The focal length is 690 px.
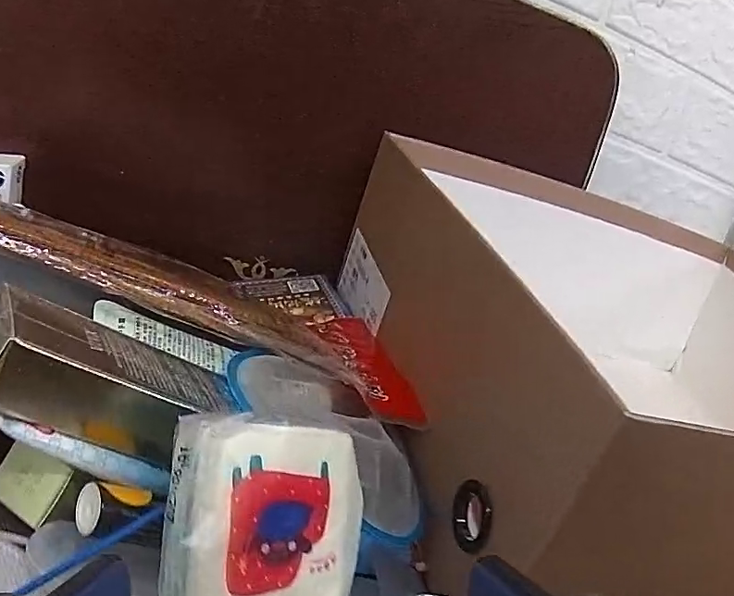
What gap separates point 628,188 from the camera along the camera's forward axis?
1.674 ft

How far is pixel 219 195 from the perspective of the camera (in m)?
0.395

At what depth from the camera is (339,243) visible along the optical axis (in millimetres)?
423

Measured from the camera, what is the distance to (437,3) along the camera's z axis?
0.373 meters

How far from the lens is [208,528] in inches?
6.32

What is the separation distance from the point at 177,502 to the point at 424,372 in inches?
5.57

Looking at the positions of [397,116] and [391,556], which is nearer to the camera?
[391,556]

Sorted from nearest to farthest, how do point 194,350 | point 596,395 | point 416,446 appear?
point 596,395 < point 194,350 < point 416,446

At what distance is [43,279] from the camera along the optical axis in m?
0.219

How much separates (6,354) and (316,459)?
8.8 cm

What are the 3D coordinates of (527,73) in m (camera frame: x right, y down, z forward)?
(0.099, -0.140, 0.402)

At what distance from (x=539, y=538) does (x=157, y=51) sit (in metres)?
0.310

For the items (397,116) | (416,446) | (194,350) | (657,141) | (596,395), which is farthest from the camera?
(657,141)

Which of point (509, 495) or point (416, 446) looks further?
point (416, 446)

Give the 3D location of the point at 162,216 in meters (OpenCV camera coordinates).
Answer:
(-0.119, -0.050, 0.392)

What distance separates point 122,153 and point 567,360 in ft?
0.929

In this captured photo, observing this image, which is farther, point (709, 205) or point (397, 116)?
point (709, 205)

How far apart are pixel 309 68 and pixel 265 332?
7.23 inches

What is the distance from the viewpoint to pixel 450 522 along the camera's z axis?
0.238m

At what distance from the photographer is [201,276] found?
0.954ft

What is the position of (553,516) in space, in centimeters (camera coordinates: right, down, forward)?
(5.5, 6.1, 18.6)

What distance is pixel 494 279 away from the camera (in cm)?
24.1

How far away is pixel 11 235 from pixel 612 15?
16.50 inches
